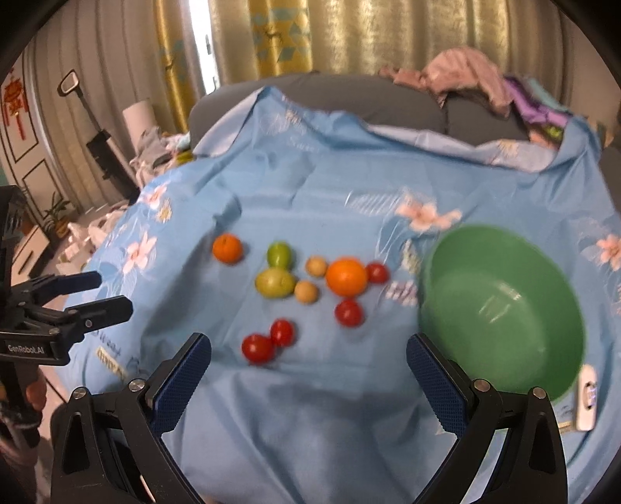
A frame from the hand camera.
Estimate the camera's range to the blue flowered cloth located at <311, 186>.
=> 39.8 cm
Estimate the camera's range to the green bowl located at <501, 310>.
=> 21.7 cm
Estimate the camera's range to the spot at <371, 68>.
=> 72.7 cm
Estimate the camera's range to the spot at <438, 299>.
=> 23.2 cm
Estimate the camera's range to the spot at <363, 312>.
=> 23.8 cm
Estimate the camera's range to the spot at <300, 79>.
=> 52.0 cm
